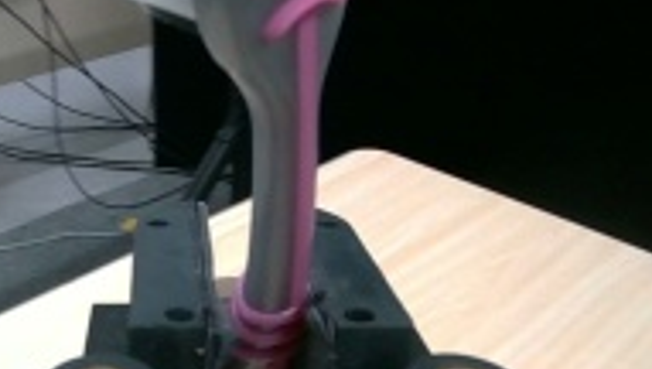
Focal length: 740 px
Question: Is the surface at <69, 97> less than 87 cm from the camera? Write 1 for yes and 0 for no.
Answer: 0

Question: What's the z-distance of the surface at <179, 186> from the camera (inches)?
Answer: Roughly 74.8 in

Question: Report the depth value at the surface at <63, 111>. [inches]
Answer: Roughly 85.5 in

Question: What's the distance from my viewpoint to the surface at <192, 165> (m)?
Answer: Roughly 1.650 m

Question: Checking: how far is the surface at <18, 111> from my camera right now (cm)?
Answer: Roughly 218.0 cm

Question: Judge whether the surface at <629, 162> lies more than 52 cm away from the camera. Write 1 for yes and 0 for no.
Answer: 1

